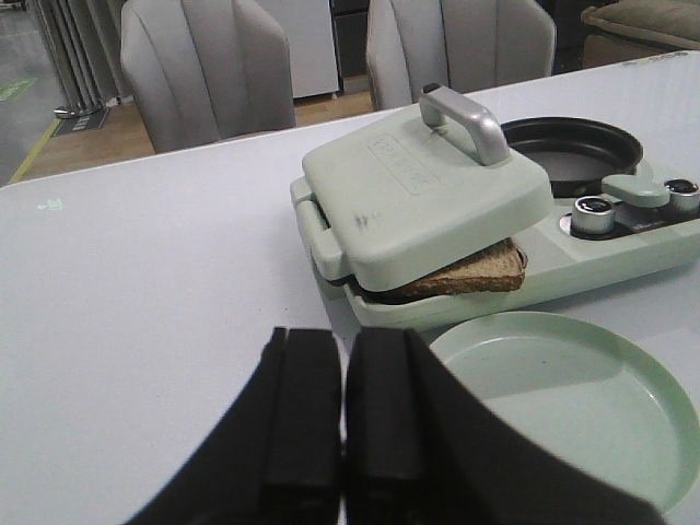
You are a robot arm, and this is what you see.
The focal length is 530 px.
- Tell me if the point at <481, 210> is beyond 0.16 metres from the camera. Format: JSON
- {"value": true}
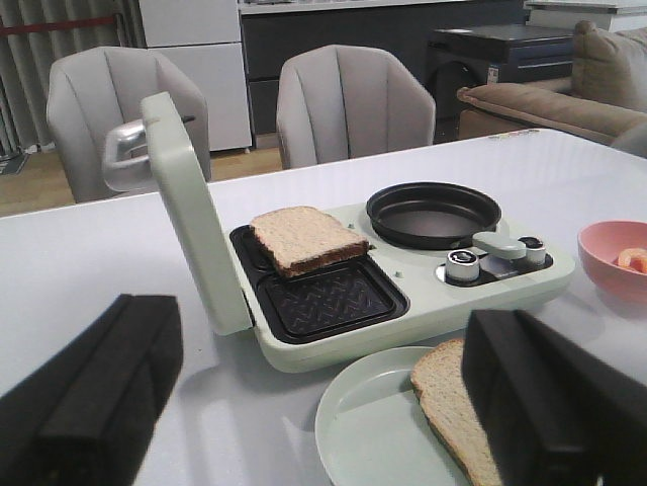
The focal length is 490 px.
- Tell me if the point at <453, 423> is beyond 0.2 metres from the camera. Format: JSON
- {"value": true}
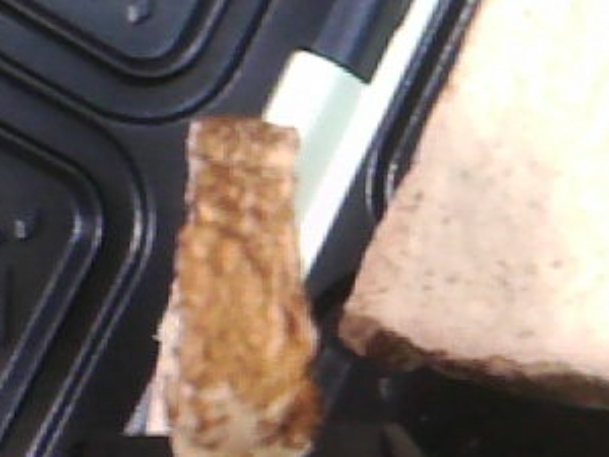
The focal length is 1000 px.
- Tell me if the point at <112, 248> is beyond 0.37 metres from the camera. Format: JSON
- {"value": false}
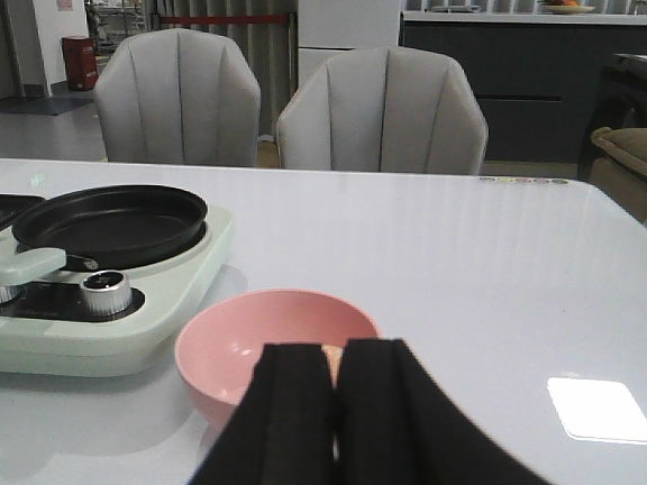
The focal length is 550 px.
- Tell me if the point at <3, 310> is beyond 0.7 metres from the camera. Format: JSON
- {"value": false}
